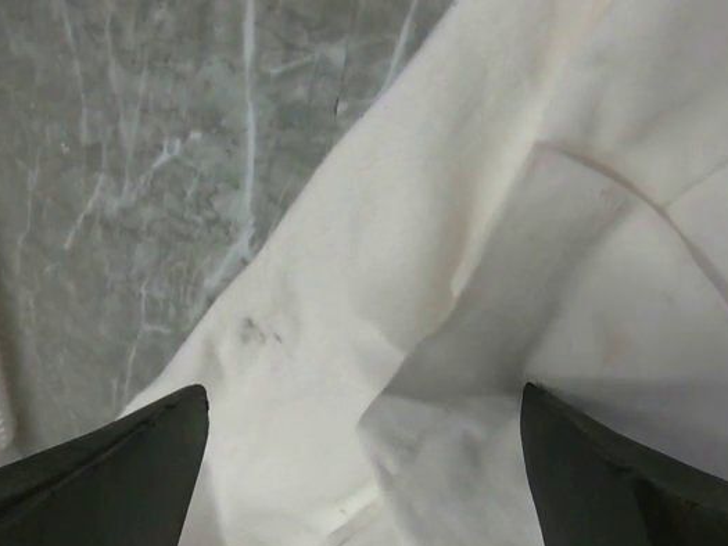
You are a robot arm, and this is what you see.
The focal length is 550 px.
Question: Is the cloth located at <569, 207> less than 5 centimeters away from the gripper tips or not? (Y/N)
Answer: N

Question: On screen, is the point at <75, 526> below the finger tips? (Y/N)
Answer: Y

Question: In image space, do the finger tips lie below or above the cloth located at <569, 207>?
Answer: below

